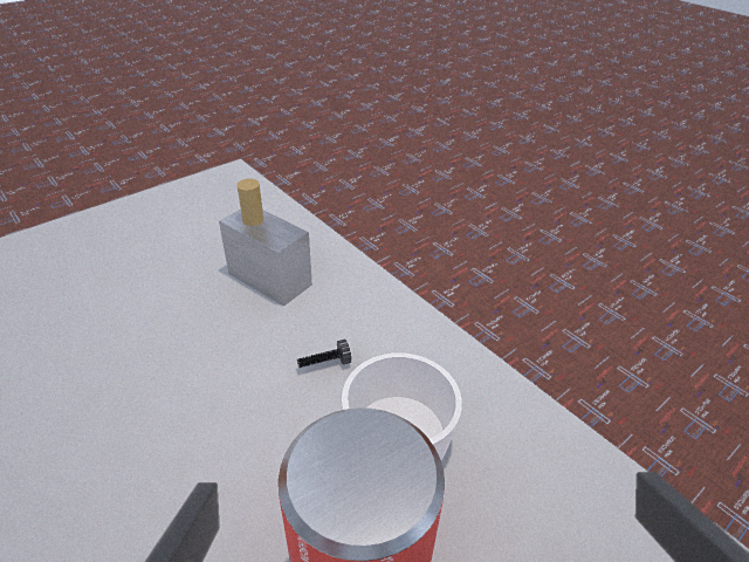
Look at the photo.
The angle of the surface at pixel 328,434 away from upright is 90°.
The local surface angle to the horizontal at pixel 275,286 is 90°.
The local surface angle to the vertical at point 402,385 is 7°.
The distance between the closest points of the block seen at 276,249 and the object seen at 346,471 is 197 mm.
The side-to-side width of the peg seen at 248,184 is 18 mm.
